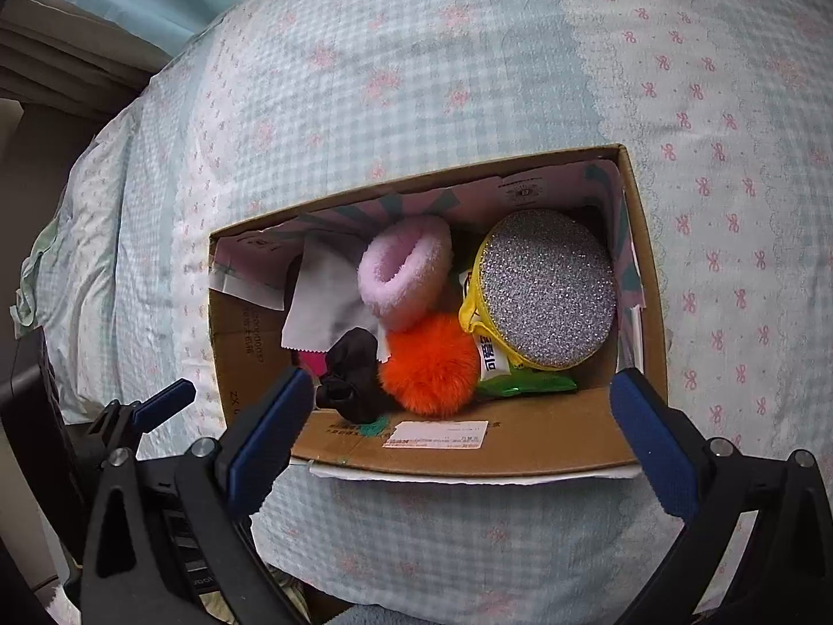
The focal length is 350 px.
- With a gradient filter shading the upper part of the frame, which of the orange pom-pom at pixel x=431, y=372 or the fluffy pink roll at pixel x=402, y=271 receives heavier shading?
- the fluffy pink roll
- Would the cardboard box at pixel x=546, y=434 have to move rightward in the picture to reach its centre?
- no
